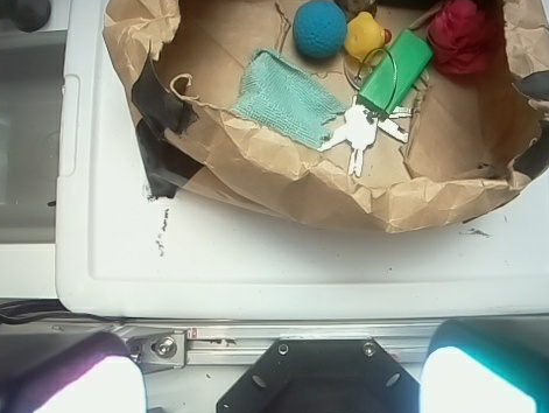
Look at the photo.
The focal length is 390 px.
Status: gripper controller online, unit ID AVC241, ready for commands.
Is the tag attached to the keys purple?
No, it's green.

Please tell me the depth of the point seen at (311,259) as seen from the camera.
28.3 cm.

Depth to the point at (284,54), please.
29.8 cm.

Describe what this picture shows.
An open brown paper bag holds a blue ball, a yellow rubber duck, keys with a tag, a teal cloth and a crumpled reddish item, with parts of a gripper visible at the bottom edge.

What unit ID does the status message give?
The unit ID is AVC241.

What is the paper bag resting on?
It is resting on a smooth white plastic surface.

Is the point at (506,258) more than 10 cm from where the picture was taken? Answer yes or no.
Yes.

